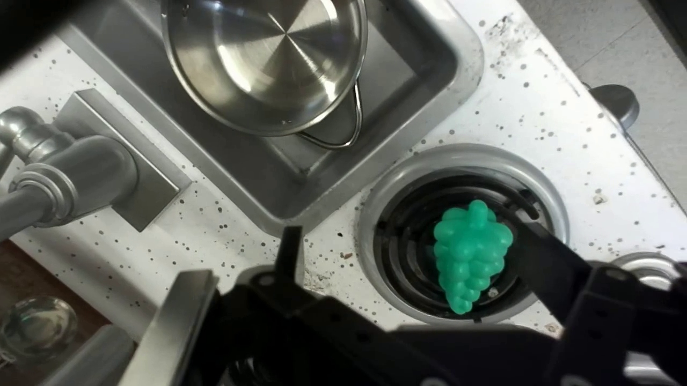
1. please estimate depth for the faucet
0.221 m
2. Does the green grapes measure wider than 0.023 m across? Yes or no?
yes
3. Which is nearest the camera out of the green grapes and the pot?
the green grapes
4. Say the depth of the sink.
0.254 m
